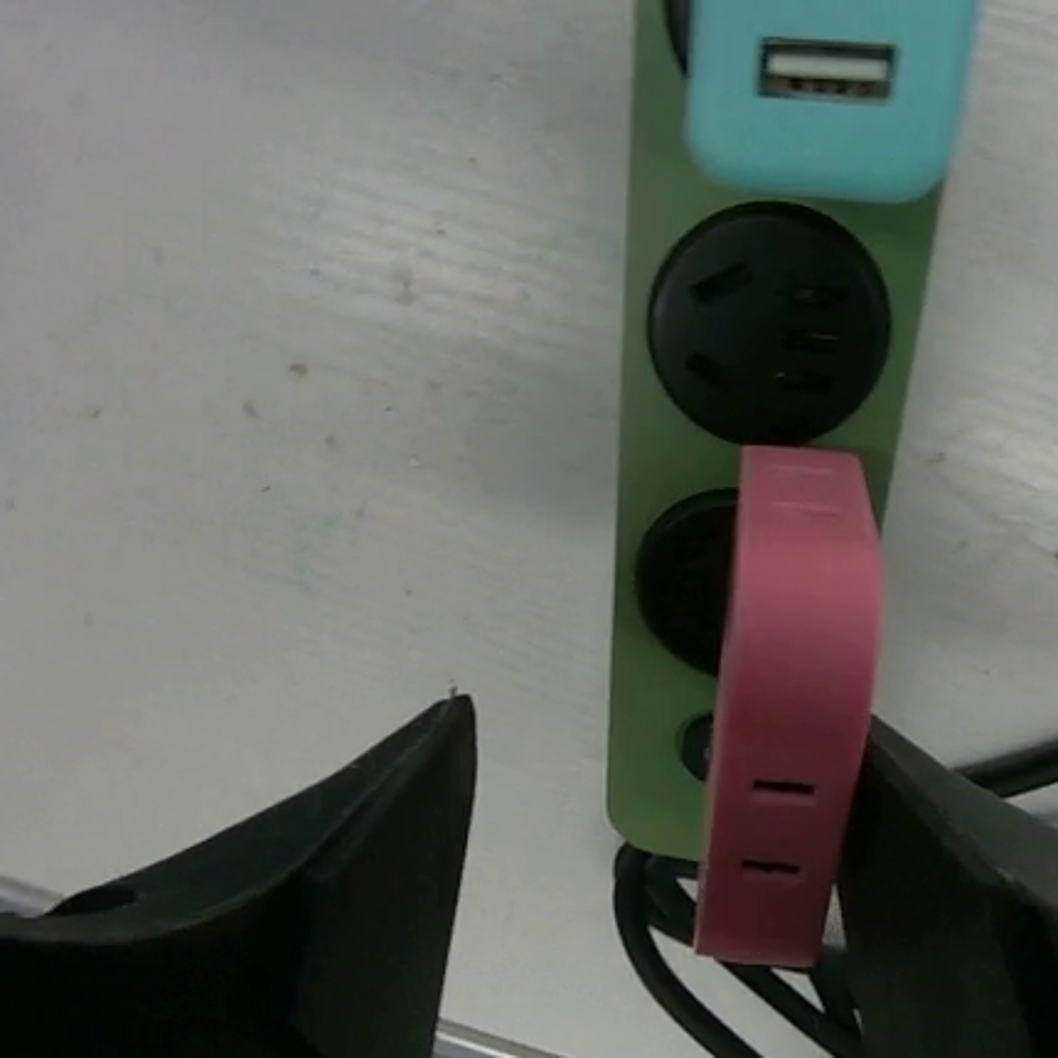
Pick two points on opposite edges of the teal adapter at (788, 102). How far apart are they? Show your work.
Physical size ≈ 2.6 cm
Edges: (690, 102), (960, 102)
Apparent size = 960 - 690 = 270 px
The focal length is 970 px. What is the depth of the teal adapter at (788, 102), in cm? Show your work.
Distance = focal length * physical size / apparent size = 970 * 2.6 / 270 = 9.3 cm
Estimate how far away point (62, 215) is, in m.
0.185
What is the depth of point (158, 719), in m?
0.246
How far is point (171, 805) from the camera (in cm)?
26.1
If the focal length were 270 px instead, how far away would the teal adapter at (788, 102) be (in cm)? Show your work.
Distance = focal length * physical size / apparent size = 270 * 2.6 / 270 = 2.6 cm
